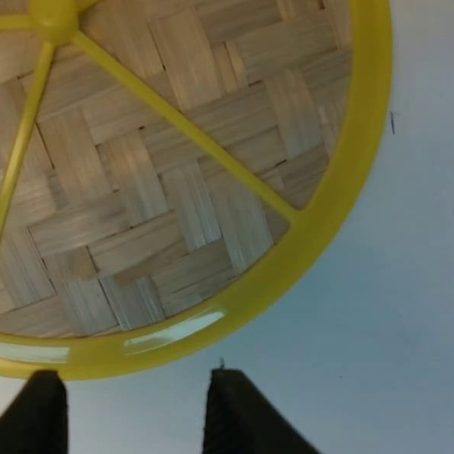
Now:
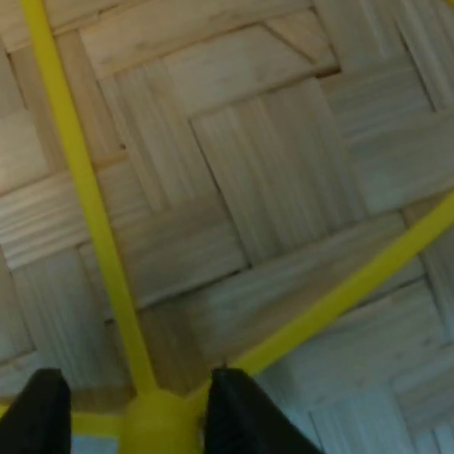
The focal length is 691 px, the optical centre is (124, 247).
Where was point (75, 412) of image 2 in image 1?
[3, 23]
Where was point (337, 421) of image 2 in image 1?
[161, 28]
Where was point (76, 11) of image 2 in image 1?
out of view
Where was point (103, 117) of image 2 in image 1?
out of view
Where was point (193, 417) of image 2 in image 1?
[72, 5]
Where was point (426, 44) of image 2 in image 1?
out of view
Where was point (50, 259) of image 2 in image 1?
out of view
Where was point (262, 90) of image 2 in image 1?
out of view
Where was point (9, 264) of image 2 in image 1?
out of view
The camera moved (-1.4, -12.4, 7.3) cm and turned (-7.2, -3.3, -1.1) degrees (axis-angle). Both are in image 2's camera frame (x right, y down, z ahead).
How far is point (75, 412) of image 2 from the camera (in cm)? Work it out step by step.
Match in image 1: (3, 23)
Lens distortion: small
Without the rotation = (3, 23) rotated by (7.2, 3.3, 1.1) degrees = (44, -77)
Shift in y = -77 − 412 = -489 px
Pixels from centre = -77 − 247 = -324 px
Depth = (focal length × move down − pixels from centre × move ahead) ÷ shift = (691 × (-12.4) − (-324) × 7.3) ÷ (-489) = (-8568.4 − (-2365.2)) ÷ (-489) = -6203.2 ÷ (-489) = 12.7 cm
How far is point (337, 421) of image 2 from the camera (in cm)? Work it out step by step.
Match in image 1: (161, 28)
Lens distortion: small
Without the rotation = (161, 28) rotated by (7.2, 3.3, 1.1) degrees = (209, -72)
Shift in y = -72 − 421 = -493 px
Pixels from centre = -72 − 247 = -319 px
Depth = (focal length × move down − pixels from centre × move ahead) ÷ shift = (691 × (-12.4) − (-319) × 7.3) ÷ (-493) = (-8568.4 − (-2328.7)) ÷ (-493) = -6239.7 ÷ (-493) = 12.7 cm
